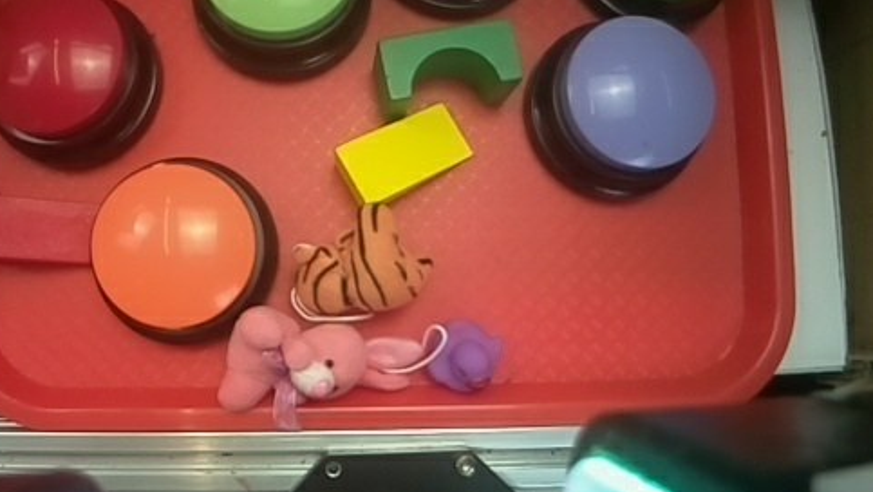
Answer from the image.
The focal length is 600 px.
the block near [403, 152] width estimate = 3 centimeters
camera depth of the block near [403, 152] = 27 centimeters
